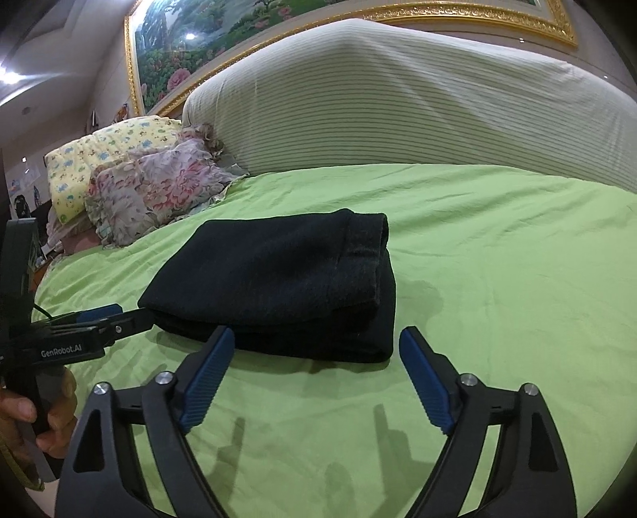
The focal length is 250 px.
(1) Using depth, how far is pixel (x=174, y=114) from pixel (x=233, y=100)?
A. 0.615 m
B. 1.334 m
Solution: A.
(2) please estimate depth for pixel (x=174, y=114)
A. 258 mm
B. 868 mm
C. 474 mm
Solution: B.
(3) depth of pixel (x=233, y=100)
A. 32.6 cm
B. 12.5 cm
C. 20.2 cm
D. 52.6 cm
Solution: D.
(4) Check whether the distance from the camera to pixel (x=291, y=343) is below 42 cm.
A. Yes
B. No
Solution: A.
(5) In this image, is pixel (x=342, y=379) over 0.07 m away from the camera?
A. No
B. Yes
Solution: B.
